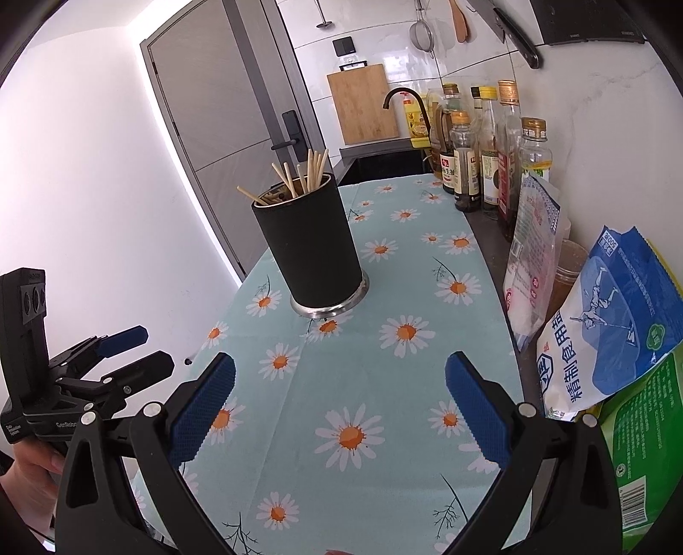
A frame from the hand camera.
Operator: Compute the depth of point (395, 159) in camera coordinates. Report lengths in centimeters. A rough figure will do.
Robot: 103 cm
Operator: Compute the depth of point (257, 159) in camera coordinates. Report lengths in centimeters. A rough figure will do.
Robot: 127 cm
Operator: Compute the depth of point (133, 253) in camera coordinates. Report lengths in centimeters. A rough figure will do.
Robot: 109 cm
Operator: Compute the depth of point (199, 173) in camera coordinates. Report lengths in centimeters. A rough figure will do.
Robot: 137 cm
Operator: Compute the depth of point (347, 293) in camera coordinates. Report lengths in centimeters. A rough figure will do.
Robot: 35 cm
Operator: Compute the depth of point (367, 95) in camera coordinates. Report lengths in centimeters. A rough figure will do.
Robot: 92 cm
